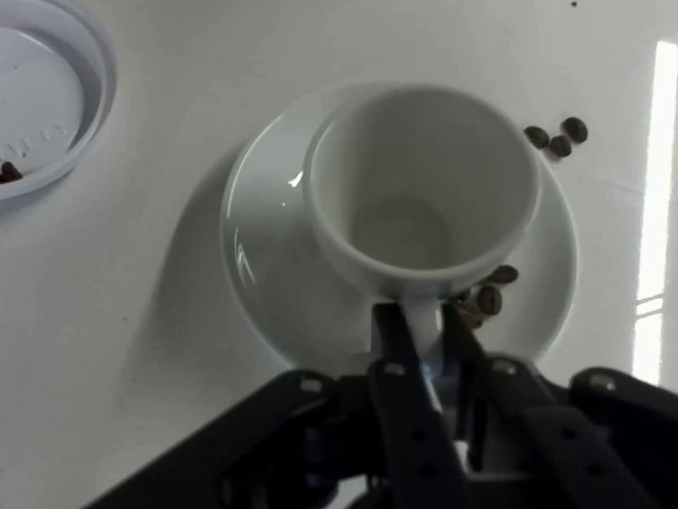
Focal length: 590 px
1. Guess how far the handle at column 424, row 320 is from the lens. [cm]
15.3 centimeters.
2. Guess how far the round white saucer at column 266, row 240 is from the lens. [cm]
20.1 centimeters.
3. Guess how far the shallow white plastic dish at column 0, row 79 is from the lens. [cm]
21.8 centimeters.
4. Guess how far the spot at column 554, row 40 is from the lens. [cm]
26.8 centimeters.
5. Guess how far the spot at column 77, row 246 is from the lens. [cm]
20.0 centimeters.
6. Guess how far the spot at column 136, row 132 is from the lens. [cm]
22.0 centimeters.
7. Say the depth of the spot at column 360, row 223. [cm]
19.5 centimeters.
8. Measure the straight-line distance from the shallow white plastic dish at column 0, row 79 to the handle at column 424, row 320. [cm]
18.2 centimeters.
